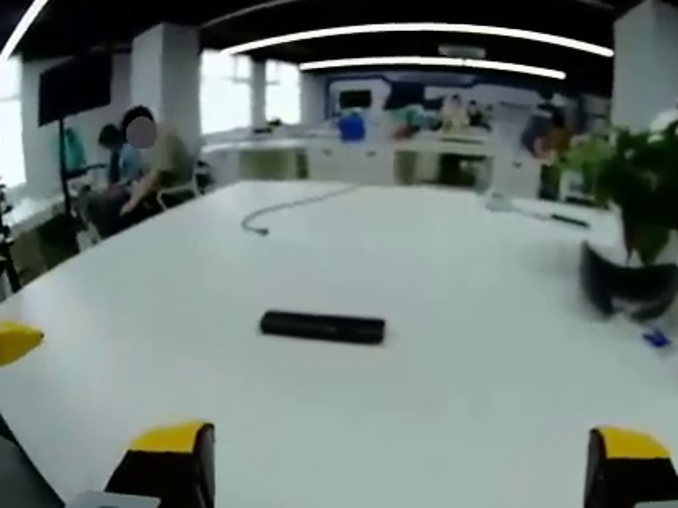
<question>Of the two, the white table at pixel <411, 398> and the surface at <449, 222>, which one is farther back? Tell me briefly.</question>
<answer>The surface at <449, 222> is farther.</answer>
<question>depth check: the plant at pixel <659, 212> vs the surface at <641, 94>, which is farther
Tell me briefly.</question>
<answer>The surface at <641, 94>, it's more distant.</answer>
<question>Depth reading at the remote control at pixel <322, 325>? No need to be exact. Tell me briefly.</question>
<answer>Maybe 39cm.</answer>
